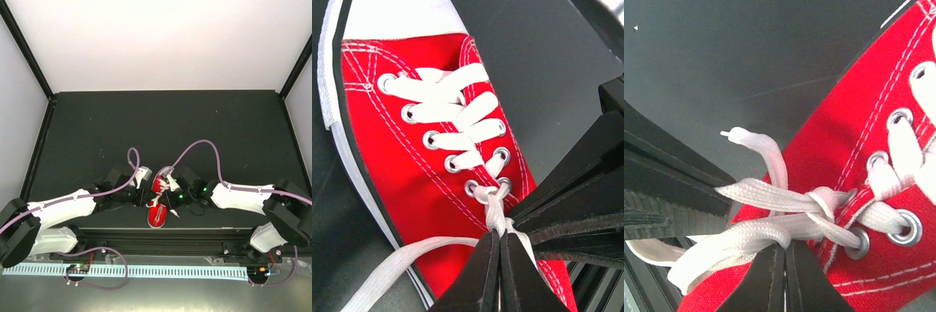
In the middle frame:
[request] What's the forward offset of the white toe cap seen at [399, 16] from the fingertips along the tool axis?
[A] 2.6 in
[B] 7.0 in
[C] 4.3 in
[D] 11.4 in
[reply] [A] 2.6 in
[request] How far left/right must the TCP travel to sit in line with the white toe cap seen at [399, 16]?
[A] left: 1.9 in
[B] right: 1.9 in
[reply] [A] left: 1.9 in
